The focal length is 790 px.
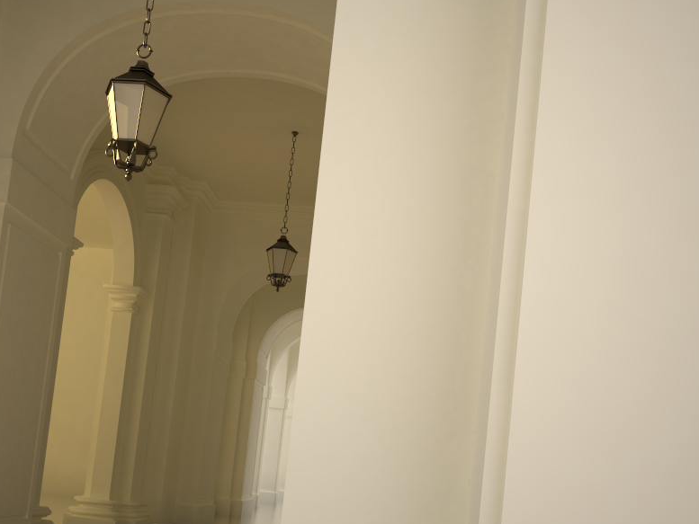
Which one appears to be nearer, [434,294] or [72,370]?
[434,294]

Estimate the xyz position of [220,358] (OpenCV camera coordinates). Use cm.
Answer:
(-268, 198, 1629)

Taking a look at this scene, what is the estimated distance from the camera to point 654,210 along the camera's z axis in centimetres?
205

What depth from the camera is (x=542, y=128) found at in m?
2.13

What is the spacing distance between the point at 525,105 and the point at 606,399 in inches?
31.2

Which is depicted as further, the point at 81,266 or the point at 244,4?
the point at 81,266

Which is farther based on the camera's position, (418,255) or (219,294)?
(219,294)

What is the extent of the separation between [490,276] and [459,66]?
0.69 metres

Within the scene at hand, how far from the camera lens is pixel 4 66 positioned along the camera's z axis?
7.92 meters

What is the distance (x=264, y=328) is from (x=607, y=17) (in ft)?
60.8

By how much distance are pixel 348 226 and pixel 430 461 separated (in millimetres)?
767

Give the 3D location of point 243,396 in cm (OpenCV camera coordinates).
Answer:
(-272, 342, 1992)

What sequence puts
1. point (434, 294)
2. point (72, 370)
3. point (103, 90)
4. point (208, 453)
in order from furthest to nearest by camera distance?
point (72, 370)
point (208, 453)
point (103, 90)
point (434, 294)

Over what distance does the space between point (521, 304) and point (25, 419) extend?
7216mm

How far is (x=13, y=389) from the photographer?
7703 mm

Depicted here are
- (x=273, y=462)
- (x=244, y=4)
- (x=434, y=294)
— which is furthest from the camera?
(x=273, y=462)

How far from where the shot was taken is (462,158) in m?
2.55

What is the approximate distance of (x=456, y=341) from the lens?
240 cm

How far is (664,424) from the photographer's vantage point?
191 cm

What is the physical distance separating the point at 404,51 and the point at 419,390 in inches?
42.1

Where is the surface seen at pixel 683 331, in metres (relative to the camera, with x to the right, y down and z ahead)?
(0.81, 0.17, 1.97)

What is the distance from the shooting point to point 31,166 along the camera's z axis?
8052 millimetres

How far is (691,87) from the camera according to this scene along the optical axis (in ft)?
7.00
